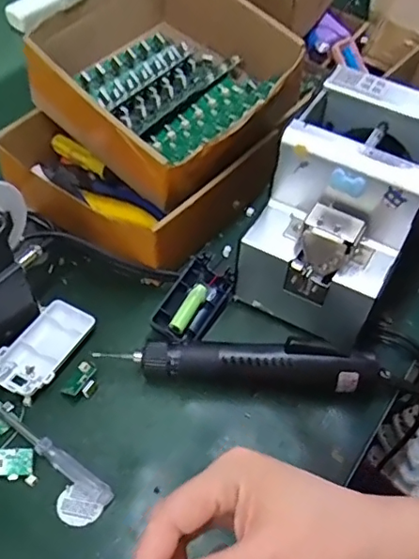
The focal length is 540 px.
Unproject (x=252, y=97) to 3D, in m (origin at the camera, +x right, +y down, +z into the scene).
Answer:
(0.042, -0.169, 0.570)

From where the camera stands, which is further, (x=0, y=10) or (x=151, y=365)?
(x=0, y=10)

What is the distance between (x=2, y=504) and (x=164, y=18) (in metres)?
0.553

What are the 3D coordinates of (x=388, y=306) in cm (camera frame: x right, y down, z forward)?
(17.5, 3.0, 53.5)

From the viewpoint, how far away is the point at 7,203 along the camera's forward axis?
0.429m

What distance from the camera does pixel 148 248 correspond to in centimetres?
50.4

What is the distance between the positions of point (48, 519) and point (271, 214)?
315mm

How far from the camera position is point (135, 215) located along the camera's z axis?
0.552 metres

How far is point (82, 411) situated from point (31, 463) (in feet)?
0.195

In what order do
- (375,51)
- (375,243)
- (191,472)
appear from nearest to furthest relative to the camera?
(191,472) → (375,243) → (375,51)

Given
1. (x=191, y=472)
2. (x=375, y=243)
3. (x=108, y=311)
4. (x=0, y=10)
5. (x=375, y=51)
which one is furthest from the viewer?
(x=0, y=10)

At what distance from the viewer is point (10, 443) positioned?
1.355ft

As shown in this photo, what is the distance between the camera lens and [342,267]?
44.8 cm

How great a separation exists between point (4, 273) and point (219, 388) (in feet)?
0.646

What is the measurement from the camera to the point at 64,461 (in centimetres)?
40.0

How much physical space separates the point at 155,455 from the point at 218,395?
0.074 metres

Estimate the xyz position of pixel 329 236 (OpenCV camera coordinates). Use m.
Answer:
(0.095, -0.030, 0.446)

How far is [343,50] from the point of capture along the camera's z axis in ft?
2.317

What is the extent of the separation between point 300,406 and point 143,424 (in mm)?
135

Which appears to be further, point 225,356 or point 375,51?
point 375,51

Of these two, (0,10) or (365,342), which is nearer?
(365,342)

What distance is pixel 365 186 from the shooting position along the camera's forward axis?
1.444ft

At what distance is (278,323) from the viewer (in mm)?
512
